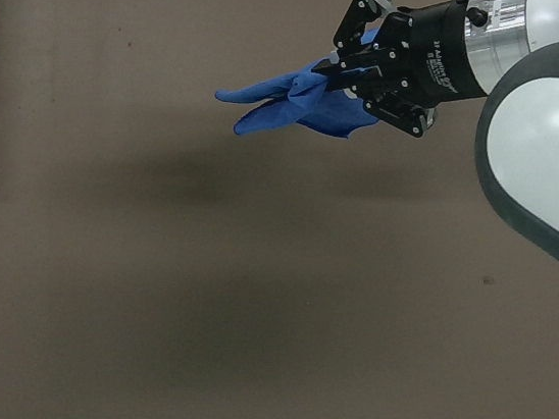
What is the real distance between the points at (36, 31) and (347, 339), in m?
0.53
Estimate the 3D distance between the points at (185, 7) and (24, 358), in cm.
45.6
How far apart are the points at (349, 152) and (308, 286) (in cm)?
16.8
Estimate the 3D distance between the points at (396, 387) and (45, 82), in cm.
55.9
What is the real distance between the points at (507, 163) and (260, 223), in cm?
55.0
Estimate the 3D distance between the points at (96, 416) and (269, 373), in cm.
20.8
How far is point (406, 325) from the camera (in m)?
0.83
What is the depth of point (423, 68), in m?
0.51
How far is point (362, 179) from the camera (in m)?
0.84
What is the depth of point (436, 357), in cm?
82.9
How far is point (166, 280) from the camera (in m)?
0.84
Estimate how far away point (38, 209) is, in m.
0.84
